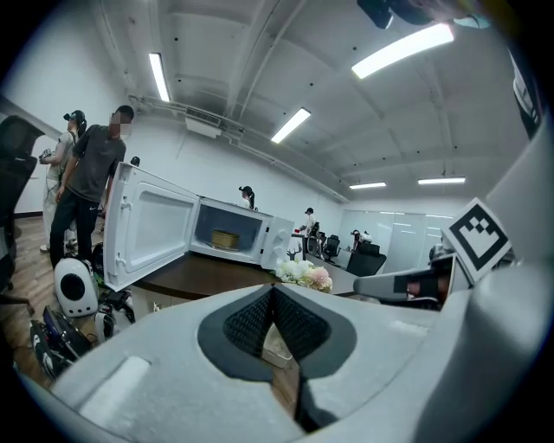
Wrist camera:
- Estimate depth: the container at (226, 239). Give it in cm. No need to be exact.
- 60 cm from the camera.
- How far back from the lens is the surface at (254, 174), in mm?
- Roughly 3964 mm.
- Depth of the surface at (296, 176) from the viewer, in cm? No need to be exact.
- About 458 cm from the camera.
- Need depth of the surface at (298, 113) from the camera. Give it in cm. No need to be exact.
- Looks like 189 cm.
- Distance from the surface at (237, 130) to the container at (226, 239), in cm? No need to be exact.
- Estimated: 375 cm.
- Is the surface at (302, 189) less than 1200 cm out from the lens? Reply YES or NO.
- YES
